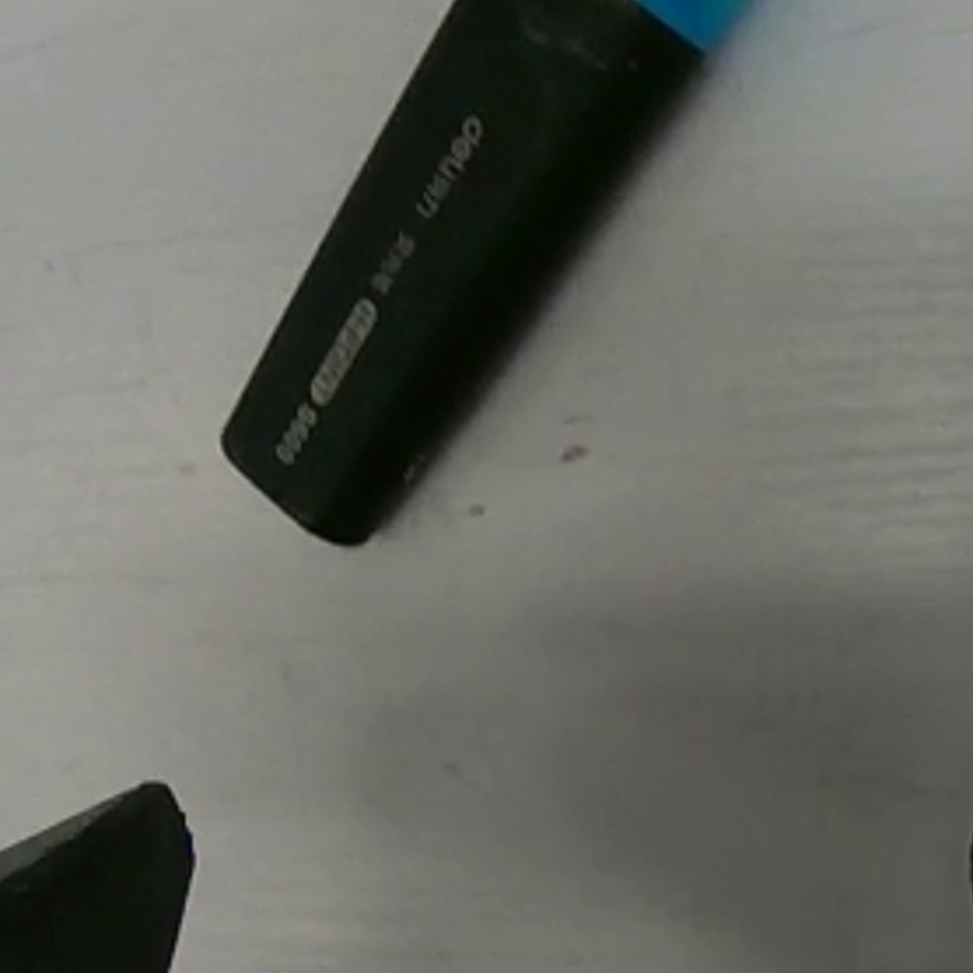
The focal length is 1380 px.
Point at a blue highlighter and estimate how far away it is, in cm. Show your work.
Location: (442, 257)
Edges: (417, 70), (610, 191)
Apparent span = √((610 − 417)² + (191 − 70)²) = 228 px
Actual span ≈ 2.5 cm
Depth = focal length × actual span ÷ apparent span = 1380 × 2.5 ÷ 228 = 15.1 cm
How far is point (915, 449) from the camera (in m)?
0.157
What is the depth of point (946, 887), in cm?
16.5
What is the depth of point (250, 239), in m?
0.180
